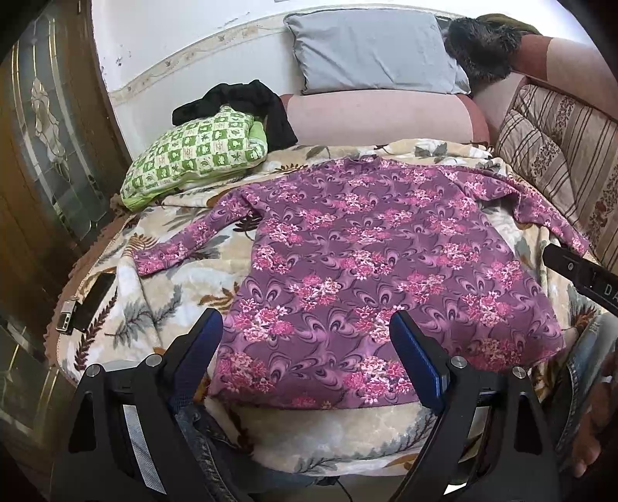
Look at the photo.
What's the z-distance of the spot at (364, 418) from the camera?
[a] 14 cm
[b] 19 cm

b

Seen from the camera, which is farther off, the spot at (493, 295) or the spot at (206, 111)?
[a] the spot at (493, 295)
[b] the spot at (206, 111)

b

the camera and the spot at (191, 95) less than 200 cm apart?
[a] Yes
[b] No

a

